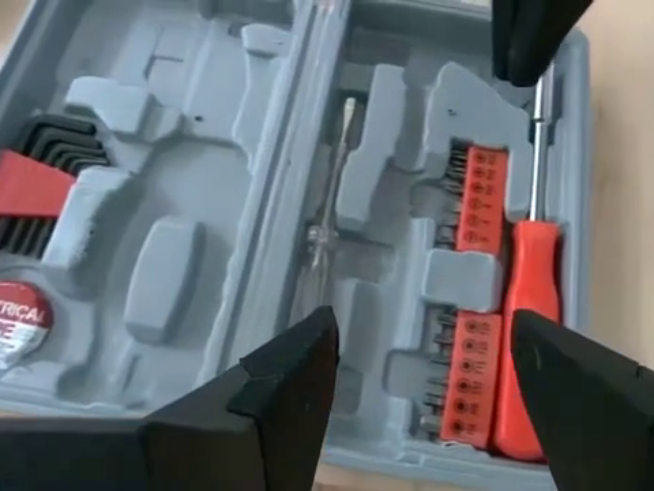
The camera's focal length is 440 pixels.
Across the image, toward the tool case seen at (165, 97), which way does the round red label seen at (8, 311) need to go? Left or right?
right
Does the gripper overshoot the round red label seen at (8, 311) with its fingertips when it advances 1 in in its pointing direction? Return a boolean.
false
